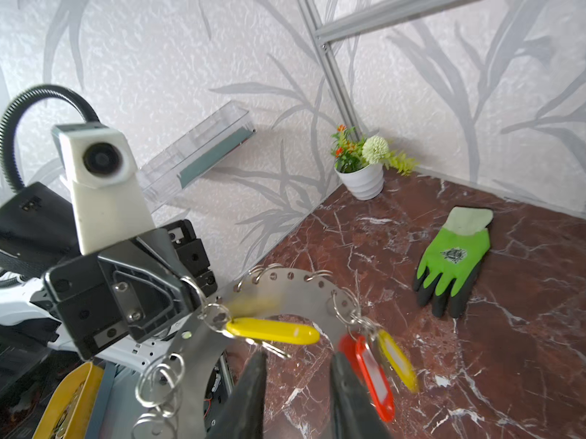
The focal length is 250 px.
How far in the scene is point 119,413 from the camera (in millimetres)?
682

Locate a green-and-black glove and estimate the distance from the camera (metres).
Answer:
(450, 262), 0.482 metres

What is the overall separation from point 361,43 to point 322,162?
1.169 feet

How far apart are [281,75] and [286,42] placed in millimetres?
79

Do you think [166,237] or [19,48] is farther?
[19,48]

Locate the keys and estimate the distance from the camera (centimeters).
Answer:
(273, 331), 13.4 centimeters

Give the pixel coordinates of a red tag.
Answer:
(370, 376)

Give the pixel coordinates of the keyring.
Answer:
[306,333]

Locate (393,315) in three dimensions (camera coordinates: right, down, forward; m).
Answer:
(0.199, 0.180, 0.489)

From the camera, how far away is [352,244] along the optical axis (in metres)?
0.66

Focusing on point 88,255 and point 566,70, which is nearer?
point 88,255

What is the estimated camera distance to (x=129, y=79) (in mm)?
583

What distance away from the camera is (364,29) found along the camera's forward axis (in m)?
0.57

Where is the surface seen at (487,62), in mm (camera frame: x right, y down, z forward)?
(339, -258, 432)

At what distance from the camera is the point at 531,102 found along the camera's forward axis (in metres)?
0.42

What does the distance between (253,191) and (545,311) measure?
0.72 metres

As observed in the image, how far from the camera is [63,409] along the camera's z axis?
750mm

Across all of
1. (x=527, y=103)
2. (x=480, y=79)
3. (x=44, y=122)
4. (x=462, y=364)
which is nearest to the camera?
(x=462, y=364)

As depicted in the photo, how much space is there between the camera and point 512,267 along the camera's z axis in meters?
0.44

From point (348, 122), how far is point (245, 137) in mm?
396

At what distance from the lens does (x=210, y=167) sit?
633 mm
